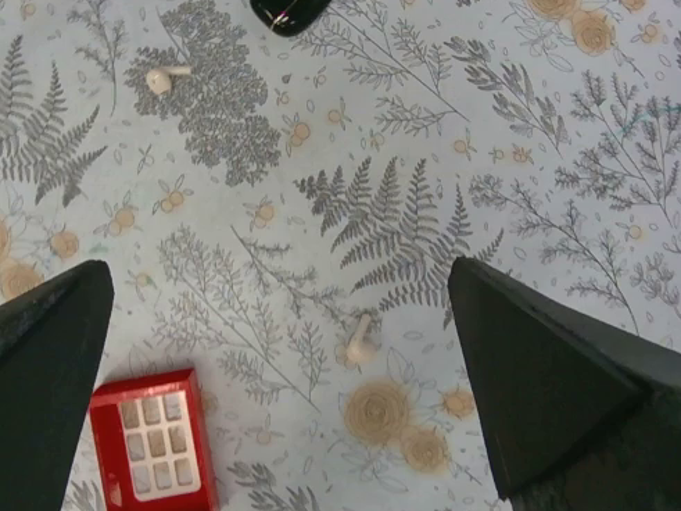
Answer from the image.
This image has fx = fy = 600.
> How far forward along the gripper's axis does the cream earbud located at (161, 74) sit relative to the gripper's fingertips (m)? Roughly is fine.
0.23 m
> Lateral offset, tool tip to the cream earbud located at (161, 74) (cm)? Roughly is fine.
left 8 cm
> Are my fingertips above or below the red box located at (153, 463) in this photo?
above
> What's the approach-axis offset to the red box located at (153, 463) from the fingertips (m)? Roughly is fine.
0.04 m
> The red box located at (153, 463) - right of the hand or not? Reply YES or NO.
NO
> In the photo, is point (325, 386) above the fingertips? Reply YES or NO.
NO
